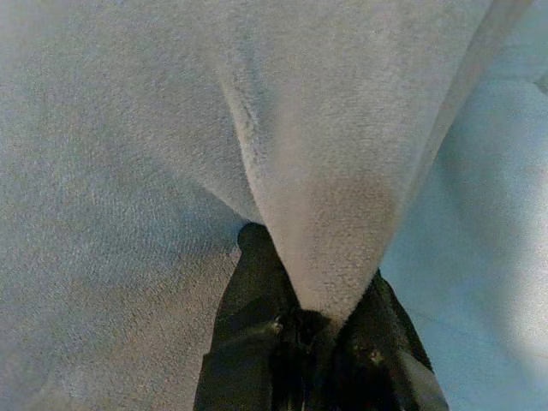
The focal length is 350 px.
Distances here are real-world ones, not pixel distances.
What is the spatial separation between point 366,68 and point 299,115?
0.015m

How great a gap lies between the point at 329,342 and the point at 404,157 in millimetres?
36

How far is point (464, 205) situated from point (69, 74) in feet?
0.481

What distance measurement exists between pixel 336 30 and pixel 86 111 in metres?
0.065

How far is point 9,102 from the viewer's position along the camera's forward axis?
93mm

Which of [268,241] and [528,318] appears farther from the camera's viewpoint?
[528,318]

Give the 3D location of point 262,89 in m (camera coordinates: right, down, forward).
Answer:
(-0.002, -0.025, 0.074)

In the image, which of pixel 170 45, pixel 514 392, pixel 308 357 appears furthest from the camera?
pixel 514 392

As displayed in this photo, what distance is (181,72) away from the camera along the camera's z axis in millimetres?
82

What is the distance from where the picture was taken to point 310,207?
0.064 m

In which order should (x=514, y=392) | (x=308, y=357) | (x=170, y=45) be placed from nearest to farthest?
(x=308, y=357) < (x=170, y=45) < (x=514, y=392)

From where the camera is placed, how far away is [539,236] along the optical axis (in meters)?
0.125

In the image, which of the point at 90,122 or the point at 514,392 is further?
the point at 514,392

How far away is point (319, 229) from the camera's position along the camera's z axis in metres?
0.063

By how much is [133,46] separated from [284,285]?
69 millimetres

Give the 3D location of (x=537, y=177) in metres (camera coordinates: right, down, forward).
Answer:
(0.099, -0.010, 0.130)

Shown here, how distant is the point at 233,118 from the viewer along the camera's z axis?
0.078m

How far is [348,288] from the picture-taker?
62 mm

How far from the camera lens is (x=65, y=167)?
3.58 inches

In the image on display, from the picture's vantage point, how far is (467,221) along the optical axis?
14.1 centimetres

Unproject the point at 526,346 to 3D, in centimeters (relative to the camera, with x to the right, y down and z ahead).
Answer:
(8.7, 4.9, 11.9)

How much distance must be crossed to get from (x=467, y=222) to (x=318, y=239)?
4.14 inches

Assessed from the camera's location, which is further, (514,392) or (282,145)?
(514,392)
